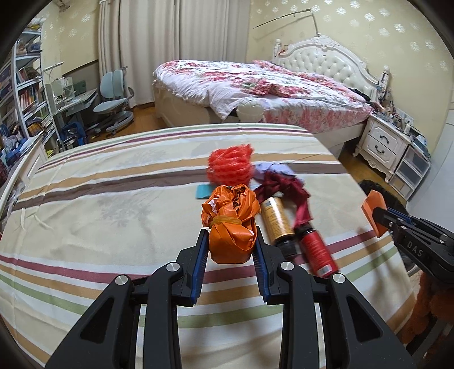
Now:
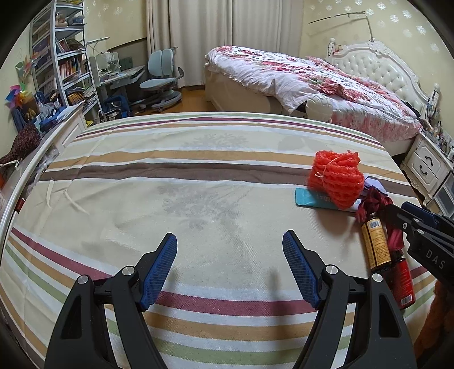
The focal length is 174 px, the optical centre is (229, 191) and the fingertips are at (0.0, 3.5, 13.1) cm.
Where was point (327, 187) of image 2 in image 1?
[218, 179]
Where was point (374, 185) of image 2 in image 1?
[277, 169]
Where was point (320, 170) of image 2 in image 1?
[212, 166]
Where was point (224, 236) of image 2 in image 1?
[139, 228]
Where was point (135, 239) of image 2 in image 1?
[84, 240]
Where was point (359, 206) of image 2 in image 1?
[255, 190]
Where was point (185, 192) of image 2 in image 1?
[116, 201]
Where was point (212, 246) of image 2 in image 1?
[132, 236]
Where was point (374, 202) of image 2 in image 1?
[271, 184]
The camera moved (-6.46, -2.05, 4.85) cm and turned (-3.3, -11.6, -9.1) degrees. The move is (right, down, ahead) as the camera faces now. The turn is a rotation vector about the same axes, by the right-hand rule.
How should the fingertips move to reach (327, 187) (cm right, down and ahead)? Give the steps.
Same point in image 1: (218, 179)
Lens distortion: too large to triangulate
Depth by eye ≈ 14.8 cm
Right of the camera ≈ 9.4 cm
Down from the camera ≈ -0.3 cm
From the fingertips = (right, down, depth) - fingertips = (9.4, -0.3, 14.8) - (0.0, 3.5, 13.1) = (9.4, -3.8, 1.7) cm
Between the fingers? no
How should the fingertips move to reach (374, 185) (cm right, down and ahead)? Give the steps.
Same point in image 1: (277, 169)
Lens distortion: too large to triangulate
Depth by eye ≈ 16.4 cm
Right of the camera ≈ 18.5 cm
Down from the camera ≈ -0.7 cm
From the fingertips = (right, down, depth) - fingertips = (18.5, -0.7, 16.4) - (0.0, 3.5, 13.1) = (18.5, -4.2, 3.3) cm
Between the fingers? no
